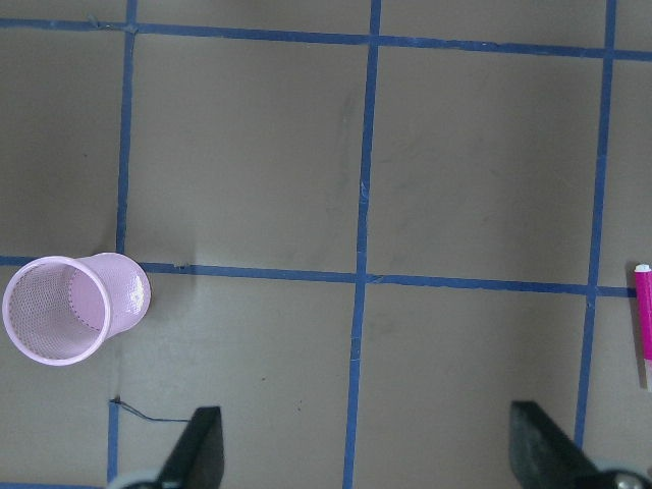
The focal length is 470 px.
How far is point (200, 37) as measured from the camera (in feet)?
1.548

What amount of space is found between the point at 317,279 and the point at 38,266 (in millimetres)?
250

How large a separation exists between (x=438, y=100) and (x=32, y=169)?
41.9 cm

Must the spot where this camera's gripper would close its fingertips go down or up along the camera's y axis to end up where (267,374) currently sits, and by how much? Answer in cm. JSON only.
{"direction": "down", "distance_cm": 7.8}

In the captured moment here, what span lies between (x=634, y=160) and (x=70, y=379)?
622mm

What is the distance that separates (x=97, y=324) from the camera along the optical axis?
48.2 cm

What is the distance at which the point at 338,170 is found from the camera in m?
0.478

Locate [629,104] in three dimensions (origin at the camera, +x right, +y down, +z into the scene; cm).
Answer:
(30.0, -13.9, 47.4)

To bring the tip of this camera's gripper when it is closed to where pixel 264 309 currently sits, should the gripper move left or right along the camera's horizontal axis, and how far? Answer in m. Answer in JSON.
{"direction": "left", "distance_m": 0.081}

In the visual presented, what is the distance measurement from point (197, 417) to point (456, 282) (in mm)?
385

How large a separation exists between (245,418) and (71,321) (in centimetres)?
20.0

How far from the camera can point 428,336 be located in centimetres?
48.7

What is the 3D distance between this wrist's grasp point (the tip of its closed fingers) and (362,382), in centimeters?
34.1

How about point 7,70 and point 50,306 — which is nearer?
point 50,306

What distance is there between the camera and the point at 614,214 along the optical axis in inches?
18.88

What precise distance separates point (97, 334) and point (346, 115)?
33.3 centimetres

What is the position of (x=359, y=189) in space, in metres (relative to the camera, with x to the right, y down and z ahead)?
(0.027, -0.052, 0.479)

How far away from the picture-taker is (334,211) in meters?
0.480

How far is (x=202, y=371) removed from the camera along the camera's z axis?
48.8 cm

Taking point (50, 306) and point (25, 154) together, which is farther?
point (25, 154)

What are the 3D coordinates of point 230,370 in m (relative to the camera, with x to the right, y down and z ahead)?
(-0.105, 0.134, 0.488)

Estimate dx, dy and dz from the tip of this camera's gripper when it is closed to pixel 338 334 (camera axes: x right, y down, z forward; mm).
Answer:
(-4, 36, 327)

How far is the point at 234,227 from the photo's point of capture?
481mm

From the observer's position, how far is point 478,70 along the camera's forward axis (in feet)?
1.552

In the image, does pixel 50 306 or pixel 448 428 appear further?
pixel 448 428
